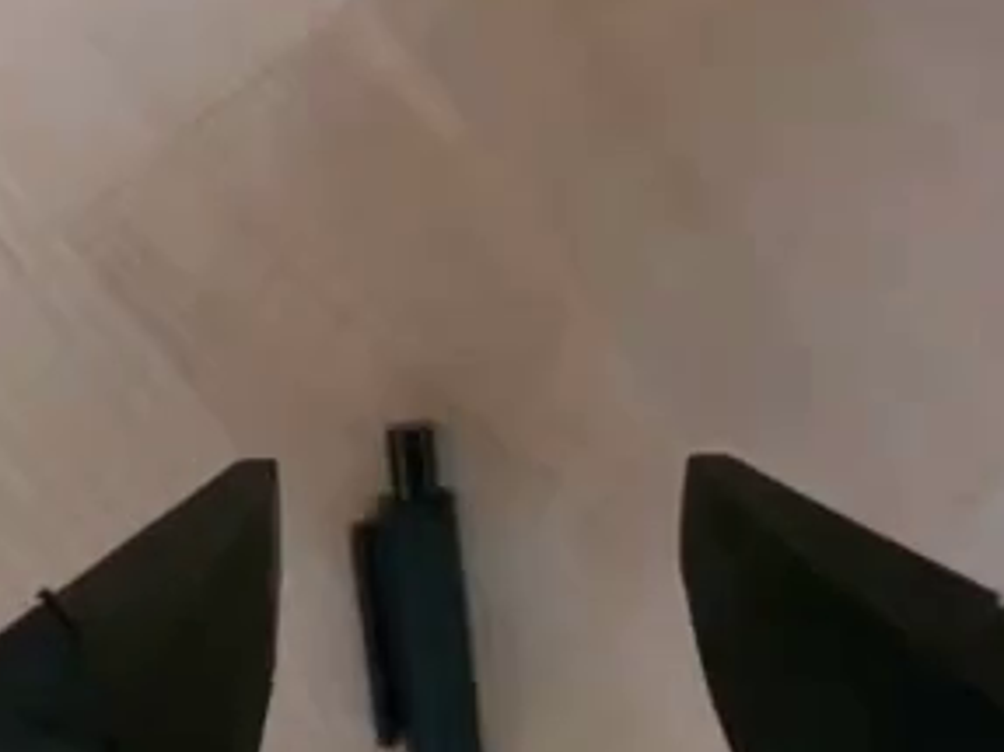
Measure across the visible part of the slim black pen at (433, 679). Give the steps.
Actual size ≈ 1.4 cm
Edge pixels: (367, 687), (475, 675)
Size in pixels = √((475 − 367)² + (687 − 675)²) = 109 px
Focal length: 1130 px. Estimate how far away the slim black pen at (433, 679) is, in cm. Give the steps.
Depth = focal length × actual size ÷ size in pixels = 1130 × 1.4 ÷ 109 = 14.5 cm
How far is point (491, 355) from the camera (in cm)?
14.0
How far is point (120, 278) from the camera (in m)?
0.137
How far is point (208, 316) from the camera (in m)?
0.138
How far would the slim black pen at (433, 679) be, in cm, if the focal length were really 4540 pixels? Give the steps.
Depth = focal length × actual size ÷ size in pixels = 4540 × 1.4 ÷ 109 = 58.3 cm
